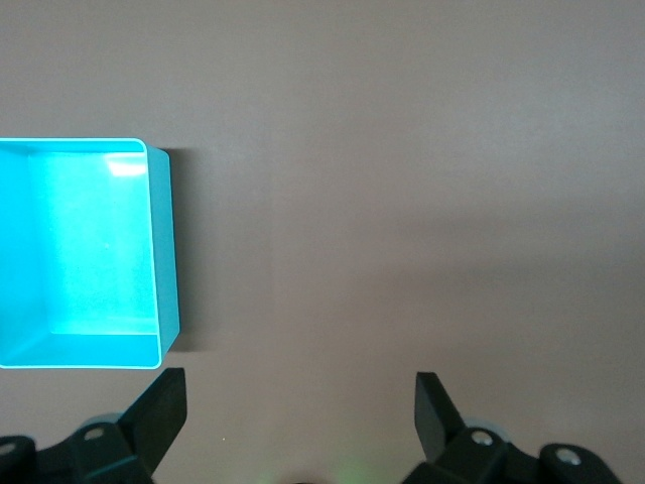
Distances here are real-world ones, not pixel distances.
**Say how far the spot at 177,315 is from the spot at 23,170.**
~0.324 m

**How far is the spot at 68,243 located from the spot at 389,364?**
~0.566 m

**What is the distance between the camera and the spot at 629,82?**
~0.588 m

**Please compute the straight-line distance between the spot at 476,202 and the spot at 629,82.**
~0.287 m

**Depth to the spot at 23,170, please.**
~0.600 m

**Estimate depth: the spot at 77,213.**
~0.620 m

